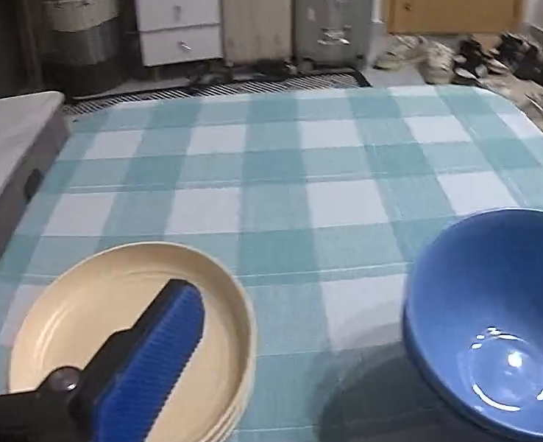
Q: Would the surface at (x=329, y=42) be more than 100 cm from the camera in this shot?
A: Yes
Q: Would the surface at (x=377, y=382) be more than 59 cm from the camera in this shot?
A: No
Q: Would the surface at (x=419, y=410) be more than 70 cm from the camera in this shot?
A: No
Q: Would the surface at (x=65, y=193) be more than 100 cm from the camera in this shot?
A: No
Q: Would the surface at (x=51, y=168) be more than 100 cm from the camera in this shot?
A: No
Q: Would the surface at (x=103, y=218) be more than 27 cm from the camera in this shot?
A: Yes
